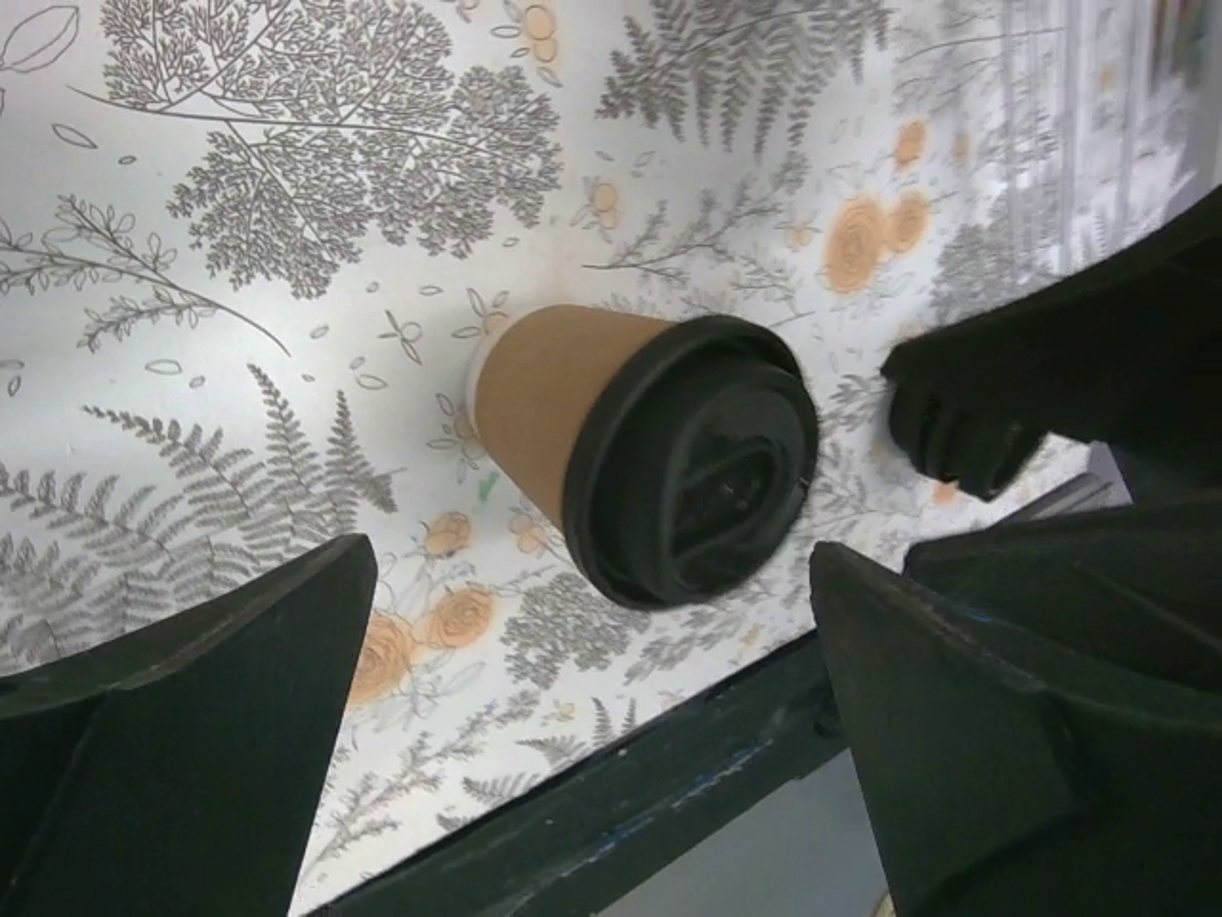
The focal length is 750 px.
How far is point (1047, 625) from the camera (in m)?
0.170
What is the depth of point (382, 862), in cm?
32.4
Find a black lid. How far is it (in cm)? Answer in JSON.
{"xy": [690, 476], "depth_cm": 18.7}
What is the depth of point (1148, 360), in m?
0.218
